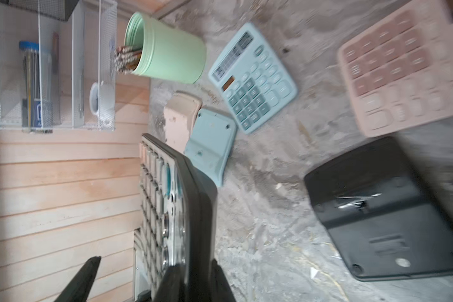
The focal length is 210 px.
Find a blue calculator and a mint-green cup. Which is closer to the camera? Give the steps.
Blue calculator: pixel (249, 74), depth ~ 37.2 cm
Mint-green cup: pixel (173, 57), depth ~ 43.0 cm
Compare the depths: 37.2 < 43.0
Closer to the camera: blue calculator
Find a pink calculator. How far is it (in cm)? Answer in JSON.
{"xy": [425, 68], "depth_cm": 22.2}
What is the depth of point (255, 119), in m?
0.381
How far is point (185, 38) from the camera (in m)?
0.431
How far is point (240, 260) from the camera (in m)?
0.443
